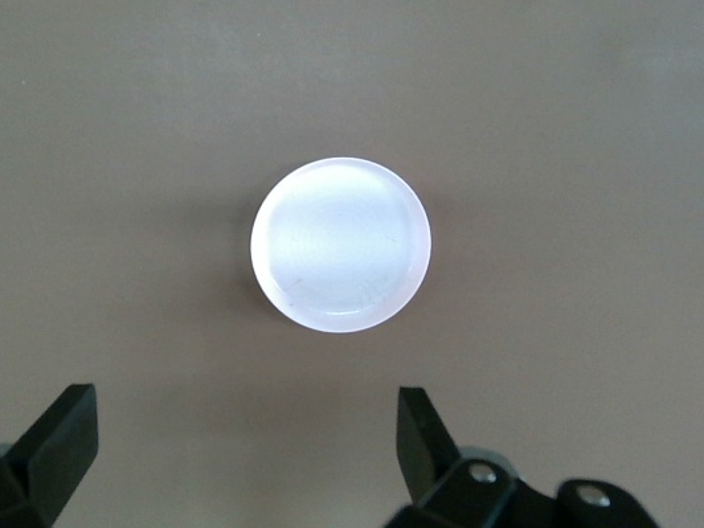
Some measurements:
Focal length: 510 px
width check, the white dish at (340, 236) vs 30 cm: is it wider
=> nope
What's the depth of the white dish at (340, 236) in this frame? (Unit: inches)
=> ~21.3 in
